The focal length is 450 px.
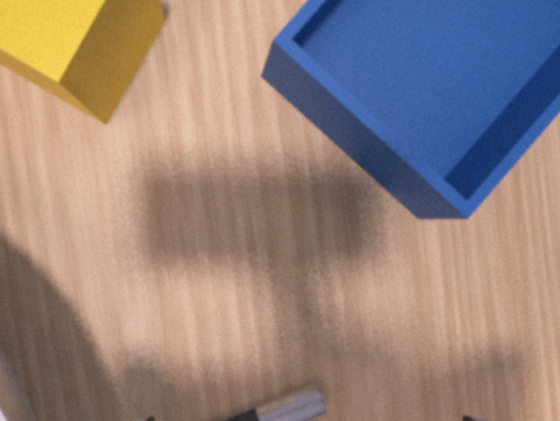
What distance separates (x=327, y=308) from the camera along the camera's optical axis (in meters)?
0.15

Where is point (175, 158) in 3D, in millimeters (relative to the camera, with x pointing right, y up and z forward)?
(-35, 17, 147)

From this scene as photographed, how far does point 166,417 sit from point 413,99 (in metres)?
0.14

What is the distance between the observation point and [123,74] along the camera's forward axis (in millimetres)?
135

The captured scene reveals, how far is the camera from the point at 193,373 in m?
0.15

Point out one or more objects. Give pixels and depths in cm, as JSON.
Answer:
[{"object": "block", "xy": [29, 4], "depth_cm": 9.8}, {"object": "tray", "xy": [451, 55], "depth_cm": 15.9}]

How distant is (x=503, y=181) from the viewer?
0.16 m

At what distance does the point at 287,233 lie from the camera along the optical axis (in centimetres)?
15.2

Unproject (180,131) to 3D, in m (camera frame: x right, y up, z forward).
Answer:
(-0.033, 0.026, 0.147)

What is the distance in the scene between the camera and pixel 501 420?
162 millimetres

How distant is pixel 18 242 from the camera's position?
138 mm

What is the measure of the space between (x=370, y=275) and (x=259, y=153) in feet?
0.19

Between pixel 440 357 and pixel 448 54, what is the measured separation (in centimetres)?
10.4

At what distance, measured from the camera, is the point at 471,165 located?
0.15 metres
